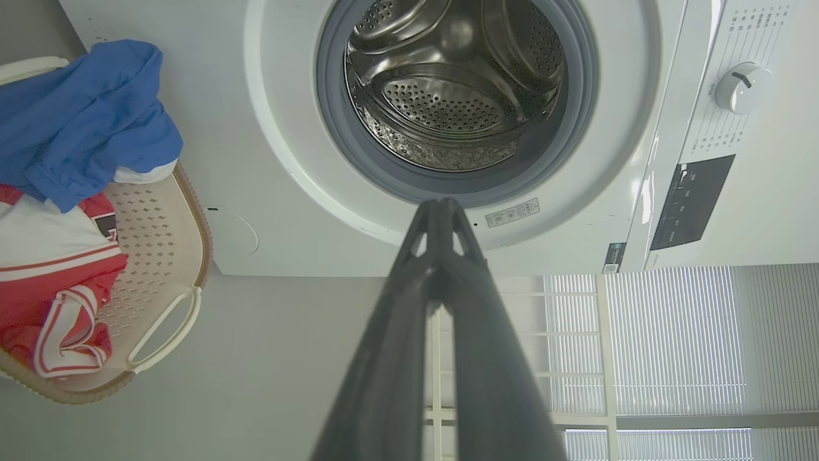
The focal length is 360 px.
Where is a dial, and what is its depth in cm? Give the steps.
Location: (745, 85)
Edge pixels: (734, 112), (754, 63)
Apparent size = sqrt((754 - 734)**2 + (112 - 63)**2) = 53 px
Real size ~ 5.8 cm
Depth = focal length * real size / apparent size = 360 * 5.8 / 53 = 39.4 cm
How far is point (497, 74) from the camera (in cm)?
80.5
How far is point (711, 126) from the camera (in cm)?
44.7
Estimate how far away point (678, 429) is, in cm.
168.0
